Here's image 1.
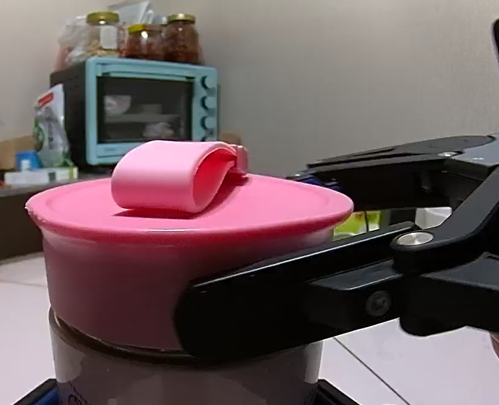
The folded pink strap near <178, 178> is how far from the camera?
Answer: Around 9.9 centimetres.
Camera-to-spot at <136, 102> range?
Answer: Around 122.4 centimetres.
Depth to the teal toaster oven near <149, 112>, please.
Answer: Around 126.2 centimetres.
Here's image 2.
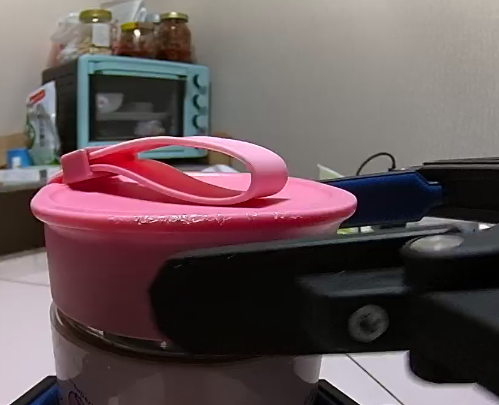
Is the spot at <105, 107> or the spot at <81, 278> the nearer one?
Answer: The spot at <81, 278>.
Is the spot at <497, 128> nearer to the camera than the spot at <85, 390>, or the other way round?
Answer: The spot at <85, 390>.
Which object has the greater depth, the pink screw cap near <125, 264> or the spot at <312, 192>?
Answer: The spot at <312, 192>.
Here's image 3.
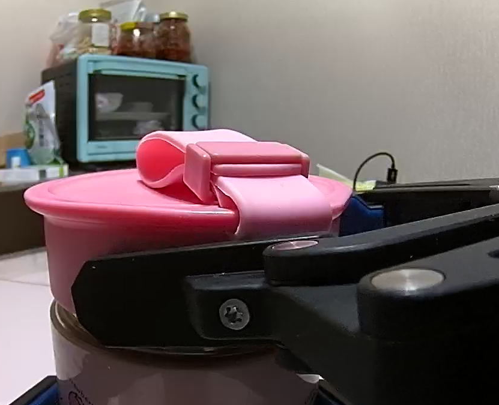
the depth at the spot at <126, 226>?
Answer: Around 9.2 centimetres.
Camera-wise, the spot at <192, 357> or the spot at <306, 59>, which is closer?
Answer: The spot at <192, 357>.
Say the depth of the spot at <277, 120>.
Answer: Around 125.8 centimetres.
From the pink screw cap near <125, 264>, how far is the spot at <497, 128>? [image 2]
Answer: Around 101.6 centimetres.
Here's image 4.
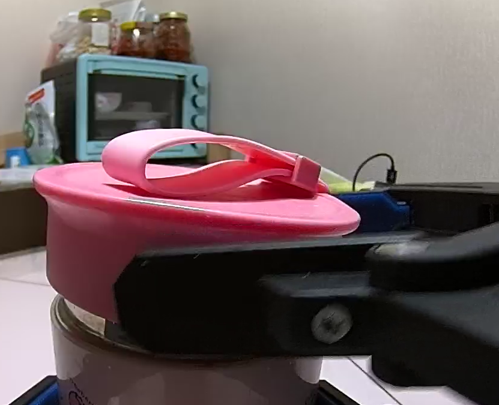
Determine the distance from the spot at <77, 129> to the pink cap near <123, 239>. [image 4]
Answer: Around 110.2 centimetres.
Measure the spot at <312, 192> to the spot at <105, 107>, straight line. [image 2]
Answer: Around 114.2 centimetres.
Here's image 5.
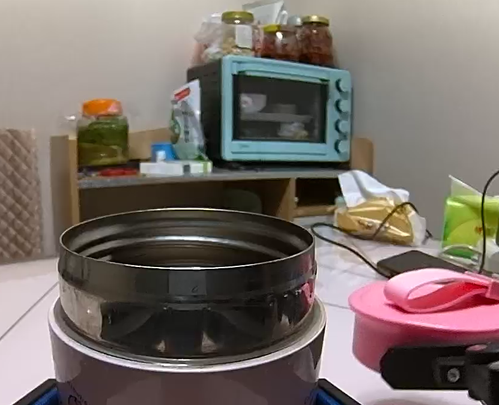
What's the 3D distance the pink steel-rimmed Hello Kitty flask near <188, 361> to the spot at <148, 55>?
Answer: Around 137.4 centimetres.
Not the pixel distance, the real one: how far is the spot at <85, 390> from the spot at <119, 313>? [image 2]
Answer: Around 2.6 centimetres.
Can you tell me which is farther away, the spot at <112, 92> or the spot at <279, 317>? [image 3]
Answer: The spot at <112, 92>.
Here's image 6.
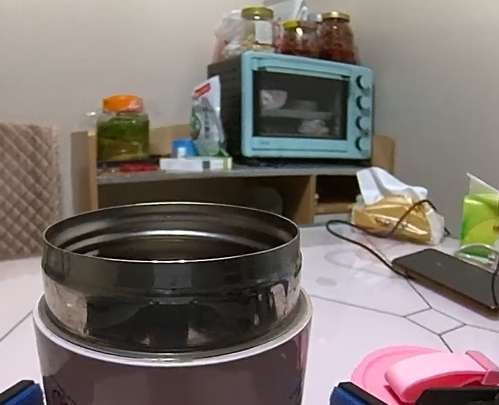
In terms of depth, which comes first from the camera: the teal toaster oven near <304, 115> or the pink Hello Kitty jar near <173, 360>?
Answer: The pink Hello Kitty jar.
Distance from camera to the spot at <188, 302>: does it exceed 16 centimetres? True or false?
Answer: False.
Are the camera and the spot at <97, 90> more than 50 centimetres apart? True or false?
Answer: True.
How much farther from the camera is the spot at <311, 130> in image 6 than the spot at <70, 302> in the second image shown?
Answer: 122.5 centimetres.
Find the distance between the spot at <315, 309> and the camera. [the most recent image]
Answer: Around 40.1 centimetres.
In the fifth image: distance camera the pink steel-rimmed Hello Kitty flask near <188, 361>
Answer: Around 9.2 centimetres.
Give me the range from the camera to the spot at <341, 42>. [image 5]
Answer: Around 140.6 centimetres.
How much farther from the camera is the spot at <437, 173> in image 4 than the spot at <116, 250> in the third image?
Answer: 90.1 centimetres.
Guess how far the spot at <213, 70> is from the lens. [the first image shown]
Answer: Around 133.7 centimetres.
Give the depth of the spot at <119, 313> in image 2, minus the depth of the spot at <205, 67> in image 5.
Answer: -117.4 centimetres.
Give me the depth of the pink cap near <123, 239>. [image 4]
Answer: Around 8.3 centimetres.
